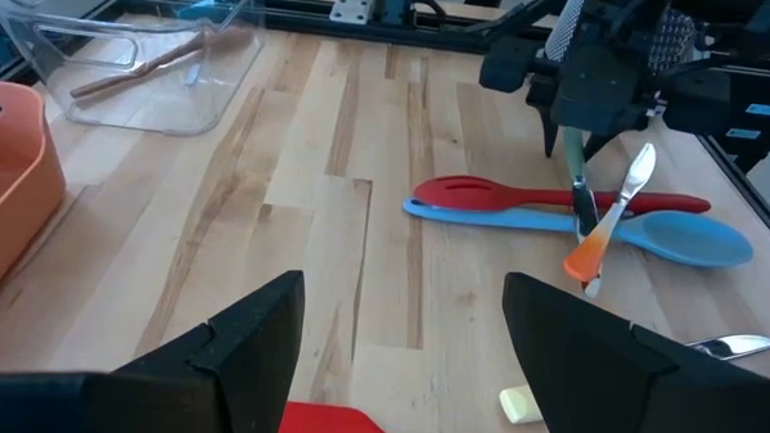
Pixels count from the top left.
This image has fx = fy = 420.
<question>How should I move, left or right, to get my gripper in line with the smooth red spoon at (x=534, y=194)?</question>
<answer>right</answer>
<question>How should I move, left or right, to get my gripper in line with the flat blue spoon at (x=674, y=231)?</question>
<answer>right</answer>
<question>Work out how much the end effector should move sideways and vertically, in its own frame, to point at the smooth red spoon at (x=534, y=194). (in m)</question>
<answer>right: 0.130m and down: 0.048m</answer>
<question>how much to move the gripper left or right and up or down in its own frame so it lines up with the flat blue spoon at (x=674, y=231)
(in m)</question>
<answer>right: 0.241m and down: 0.073m</answer>
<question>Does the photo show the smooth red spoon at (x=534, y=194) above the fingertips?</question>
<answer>yes</answer>
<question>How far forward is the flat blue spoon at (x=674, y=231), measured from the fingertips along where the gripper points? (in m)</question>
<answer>approx. 0.220m</answer>
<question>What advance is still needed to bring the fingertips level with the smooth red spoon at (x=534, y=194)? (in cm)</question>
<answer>approx. 24.3cm</answer>
